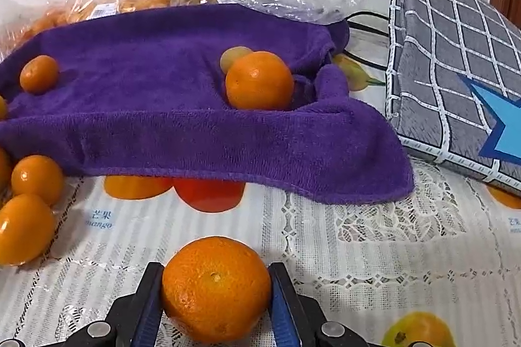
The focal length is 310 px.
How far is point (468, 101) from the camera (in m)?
0.169
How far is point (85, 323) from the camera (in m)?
0.118
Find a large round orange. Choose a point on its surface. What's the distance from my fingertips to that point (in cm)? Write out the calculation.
Where the fingertips would meet: at (218, 277), depth ≈ 12.9 cm
Large round orange: at (216, 282), depth ≈ 9.5 cm
Ahead = object depth - fingertip depth = 9.5 - 12.9 = -3.4 cm
Right of the fingertips ≈ -0.1 cm
Down from the fingertips ≈ -0.8 cm
Total distance = √(ahead² + right² + down²) = √((-3.4)² + (-0.1)² + (-0.8)²) = 3.5 cm
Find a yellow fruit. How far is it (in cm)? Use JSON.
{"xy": [22, 230], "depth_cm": 12.9}
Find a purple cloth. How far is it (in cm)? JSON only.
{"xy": [136, 101], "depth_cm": 22.0}
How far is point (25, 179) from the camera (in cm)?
14.9
